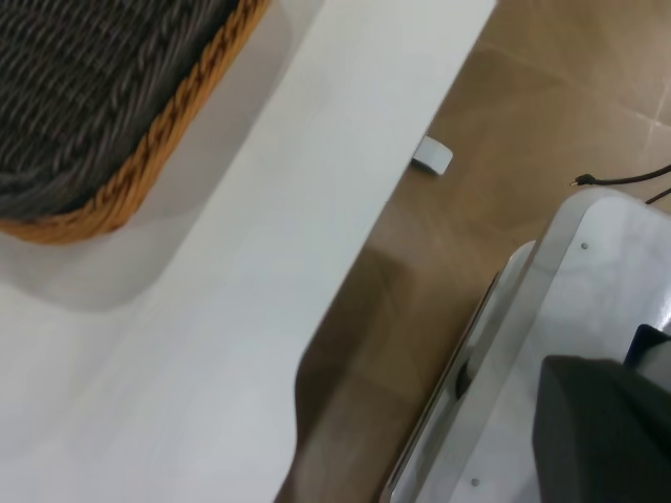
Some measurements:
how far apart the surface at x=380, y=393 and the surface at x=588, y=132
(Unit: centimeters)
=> My estimate is 69.5cm.
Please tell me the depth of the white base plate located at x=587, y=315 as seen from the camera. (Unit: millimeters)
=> It's about 666mm away.
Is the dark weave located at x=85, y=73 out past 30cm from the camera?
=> Yep.
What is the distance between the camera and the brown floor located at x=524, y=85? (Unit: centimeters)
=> 136.3cm or so.
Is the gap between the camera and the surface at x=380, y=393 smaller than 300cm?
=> Yep.
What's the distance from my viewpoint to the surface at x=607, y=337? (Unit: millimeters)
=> Roughly 661mm from the viewpoint.
